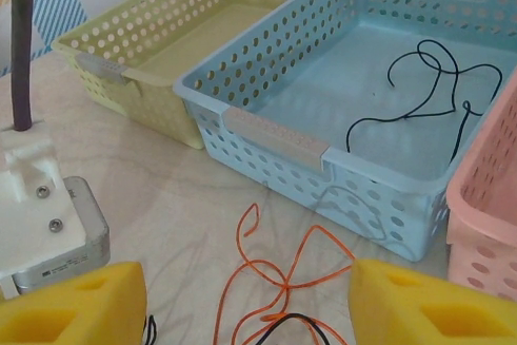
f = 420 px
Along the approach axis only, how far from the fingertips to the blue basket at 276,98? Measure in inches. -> 12.5in
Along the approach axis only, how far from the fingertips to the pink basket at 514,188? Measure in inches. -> 6.6in
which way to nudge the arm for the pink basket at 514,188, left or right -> Right
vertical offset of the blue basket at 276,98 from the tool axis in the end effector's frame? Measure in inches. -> 3.4in down
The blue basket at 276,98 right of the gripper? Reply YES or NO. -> YES
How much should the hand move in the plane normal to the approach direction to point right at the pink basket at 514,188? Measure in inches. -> 7.4in right, 3.6in down
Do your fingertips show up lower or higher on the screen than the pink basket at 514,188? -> Lower
